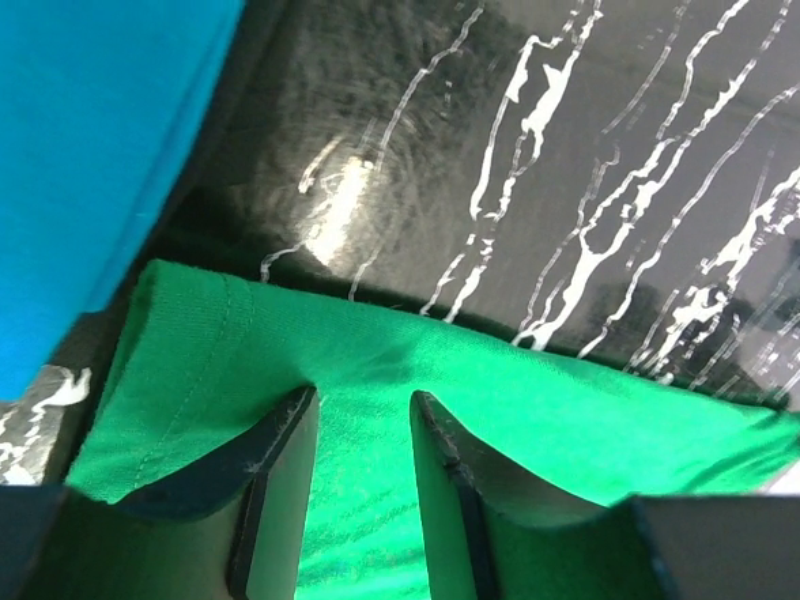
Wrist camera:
Is the green cloth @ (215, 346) less than 0.02 m from where the fingers end?
no
